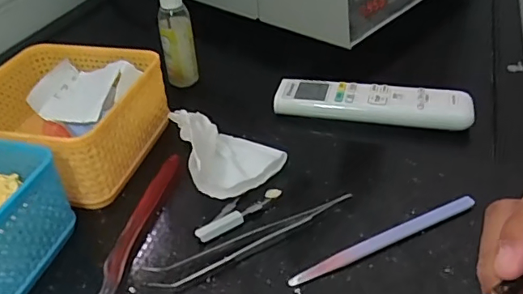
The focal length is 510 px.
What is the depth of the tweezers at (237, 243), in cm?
33.2
